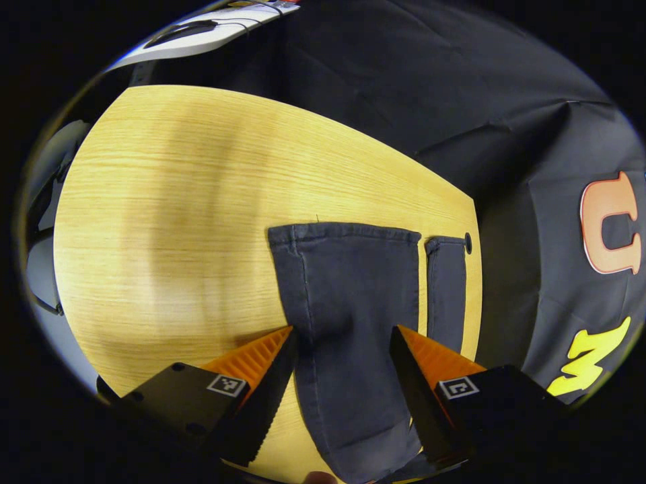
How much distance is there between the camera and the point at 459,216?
0.377 meters

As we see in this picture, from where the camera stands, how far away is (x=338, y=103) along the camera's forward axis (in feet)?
1.720

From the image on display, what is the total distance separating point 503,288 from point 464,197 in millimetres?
306

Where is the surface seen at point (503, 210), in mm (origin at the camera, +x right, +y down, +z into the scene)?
(482, -105, 429)

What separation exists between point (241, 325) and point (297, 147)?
0.487 feet

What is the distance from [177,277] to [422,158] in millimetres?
744

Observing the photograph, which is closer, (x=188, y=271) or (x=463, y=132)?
(x=188, y=271)

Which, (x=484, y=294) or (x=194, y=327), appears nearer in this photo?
(x=194, y=327)

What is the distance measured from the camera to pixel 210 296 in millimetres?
107

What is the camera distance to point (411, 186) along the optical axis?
0.254m

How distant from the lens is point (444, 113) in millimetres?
432

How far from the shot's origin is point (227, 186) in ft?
0.395

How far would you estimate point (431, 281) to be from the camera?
247mm

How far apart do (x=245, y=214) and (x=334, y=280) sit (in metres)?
0.081

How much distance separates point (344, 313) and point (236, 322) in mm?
79

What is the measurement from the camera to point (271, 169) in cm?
13.9

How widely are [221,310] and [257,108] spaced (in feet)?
0.539

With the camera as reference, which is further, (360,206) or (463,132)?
(463,132)

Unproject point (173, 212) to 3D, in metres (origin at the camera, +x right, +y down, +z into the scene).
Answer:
(-0.085, -0.019, 0.099)

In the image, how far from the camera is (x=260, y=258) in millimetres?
128

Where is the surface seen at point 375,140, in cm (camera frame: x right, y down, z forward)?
(5.7, -13.5, 22.1)

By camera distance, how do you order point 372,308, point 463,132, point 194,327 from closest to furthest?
point 194,327, point 372,308, point 463,132

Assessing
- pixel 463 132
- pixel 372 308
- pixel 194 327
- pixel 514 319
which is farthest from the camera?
pixel 463 132
